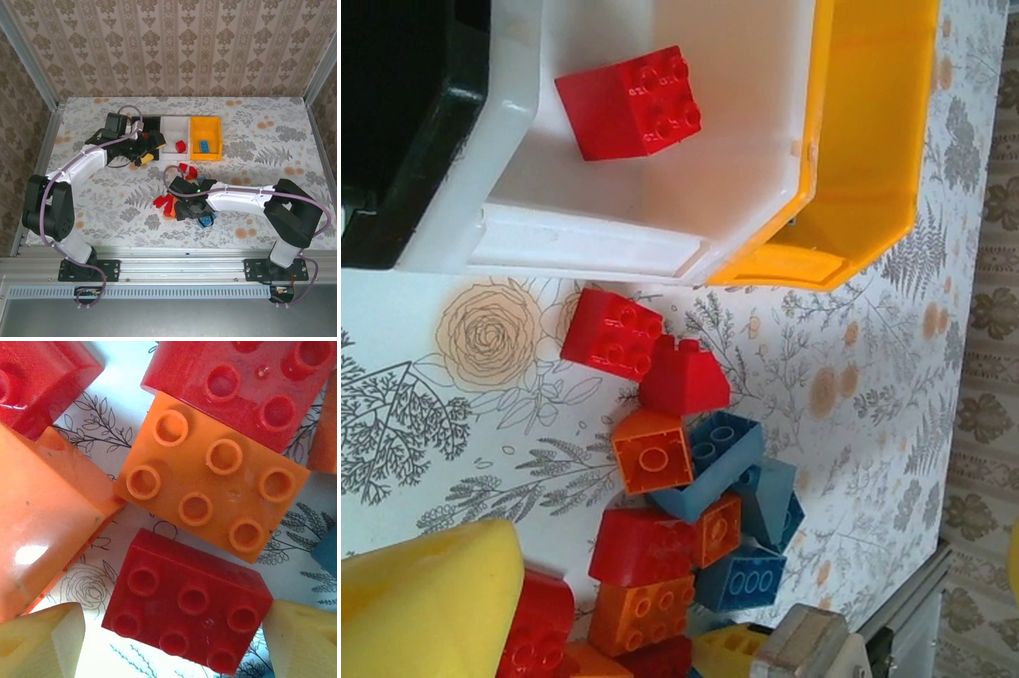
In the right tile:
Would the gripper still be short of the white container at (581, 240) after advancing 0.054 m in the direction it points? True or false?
true
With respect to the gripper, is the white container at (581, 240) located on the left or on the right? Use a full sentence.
From the hand's current position, the white container at (581, 240) is to the left.
